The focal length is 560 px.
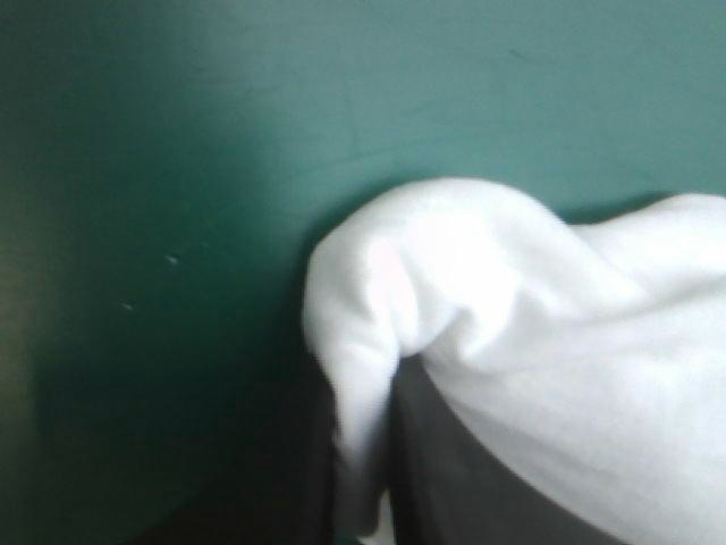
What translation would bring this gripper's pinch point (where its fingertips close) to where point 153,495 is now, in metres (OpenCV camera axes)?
(-0.045, 0.022, 0.000)

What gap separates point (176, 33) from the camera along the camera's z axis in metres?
0.106

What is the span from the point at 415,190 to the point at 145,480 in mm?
83

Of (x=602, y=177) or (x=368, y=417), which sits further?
(x=602, y=177)

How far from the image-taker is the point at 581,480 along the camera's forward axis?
12.3 centimetres

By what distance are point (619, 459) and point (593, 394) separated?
0.017m

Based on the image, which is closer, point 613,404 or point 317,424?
point 317,424

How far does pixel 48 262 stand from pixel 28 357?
19 mm

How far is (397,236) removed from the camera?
104 millimetres

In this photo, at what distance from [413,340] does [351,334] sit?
1.4cm

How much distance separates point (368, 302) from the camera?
0.098 metres

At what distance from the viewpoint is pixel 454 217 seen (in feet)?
0.357

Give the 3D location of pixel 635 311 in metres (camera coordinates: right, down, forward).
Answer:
(0.059, 0.014, 0.120)

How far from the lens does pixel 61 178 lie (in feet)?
0.348

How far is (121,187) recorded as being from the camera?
0.356 ft

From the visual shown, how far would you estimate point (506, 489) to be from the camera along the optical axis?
6.9 centimetres

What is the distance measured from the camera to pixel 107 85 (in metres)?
0.105

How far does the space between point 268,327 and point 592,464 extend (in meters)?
0.076

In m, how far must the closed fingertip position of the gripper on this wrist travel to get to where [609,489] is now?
0.058

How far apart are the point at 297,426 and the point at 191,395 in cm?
4.1

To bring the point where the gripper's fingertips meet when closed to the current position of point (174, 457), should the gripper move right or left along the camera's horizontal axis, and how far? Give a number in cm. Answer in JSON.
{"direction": "left", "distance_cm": 4.1}

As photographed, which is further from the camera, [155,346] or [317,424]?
[155,346]

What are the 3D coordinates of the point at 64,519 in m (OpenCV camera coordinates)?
(-0.061, 0.057, 0.117)

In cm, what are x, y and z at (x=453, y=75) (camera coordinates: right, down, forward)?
(2.0, -3.6, 11.9)
